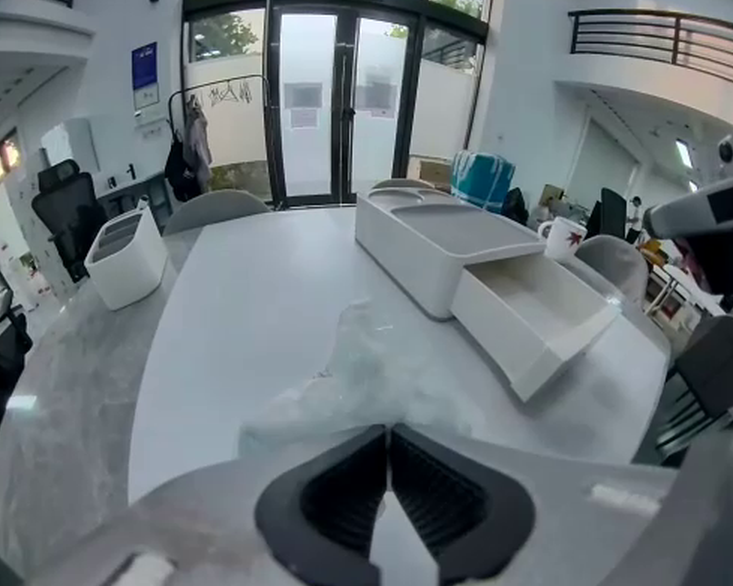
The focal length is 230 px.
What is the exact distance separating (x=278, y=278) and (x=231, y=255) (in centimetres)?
12.5

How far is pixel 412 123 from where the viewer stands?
7.778 feet

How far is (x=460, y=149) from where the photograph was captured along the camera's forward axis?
2.700m

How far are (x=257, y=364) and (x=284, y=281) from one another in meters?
0.135

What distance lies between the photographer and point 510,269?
309 millimetres

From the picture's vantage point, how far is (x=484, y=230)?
10.71 inches

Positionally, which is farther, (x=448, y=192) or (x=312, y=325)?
(x=448, y=192)

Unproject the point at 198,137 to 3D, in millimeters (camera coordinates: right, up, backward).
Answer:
(-1561, 1465, -1646)

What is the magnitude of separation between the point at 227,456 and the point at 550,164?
14.657 feet

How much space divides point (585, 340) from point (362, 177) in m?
2.997

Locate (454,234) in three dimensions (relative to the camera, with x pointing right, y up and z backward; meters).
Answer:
(0.103, 0.070, -0.251)

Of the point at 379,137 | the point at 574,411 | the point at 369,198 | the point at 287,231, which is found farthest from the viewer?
the point at 379,137

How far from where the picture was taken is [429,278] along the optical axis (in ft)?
0.765

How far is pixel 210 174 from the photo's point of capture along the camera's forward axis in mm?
1919

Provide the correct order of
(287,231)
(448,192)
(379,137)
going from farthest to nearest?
(379,137)
(448,192)
(287,231)

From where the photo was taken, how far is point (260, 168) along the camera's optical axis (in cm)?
232.7

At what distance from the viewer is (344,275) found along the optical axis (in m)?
0.318

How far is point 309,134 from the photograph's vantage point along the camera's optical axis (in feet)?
7.464

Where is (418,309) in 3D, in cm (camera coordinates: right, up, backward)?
(6.3, -1.9, -26.4)

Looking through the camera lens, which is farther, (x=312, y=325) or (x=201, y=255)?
(x=201, y=255)

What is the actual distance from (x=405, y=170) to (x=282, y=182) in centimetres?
152.6

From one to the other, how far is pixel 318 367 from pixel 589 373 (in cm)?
30.4
